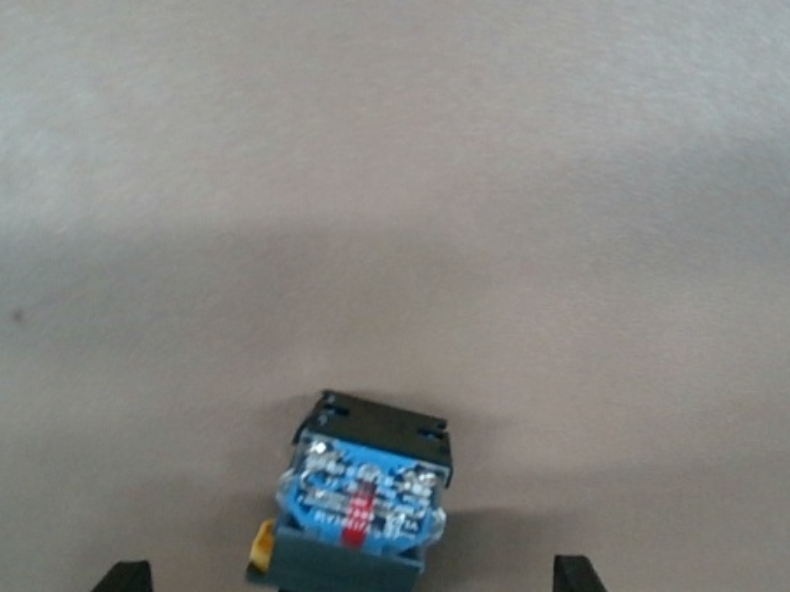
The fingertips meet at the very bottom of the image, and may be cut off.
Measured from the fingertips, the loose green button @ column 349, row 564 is 1.8 cm away.
